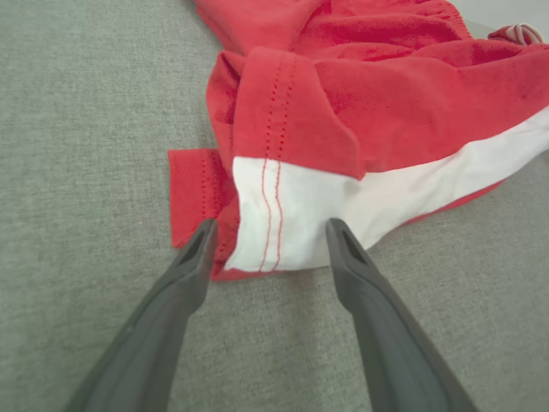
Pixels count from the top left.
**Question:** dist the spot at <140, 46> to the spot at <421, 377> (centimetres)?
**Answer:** 17.8

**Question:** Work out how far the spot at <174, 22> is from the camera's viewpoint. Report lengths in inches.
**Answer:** 6.4

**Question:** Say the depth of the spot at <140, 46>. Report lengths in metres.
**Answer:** 0.141

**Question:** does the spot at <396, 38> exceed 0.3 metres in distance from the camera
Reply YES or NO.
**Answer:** NO

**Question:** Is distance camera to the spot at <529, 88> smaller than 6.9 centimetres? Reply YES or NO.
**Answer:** NO

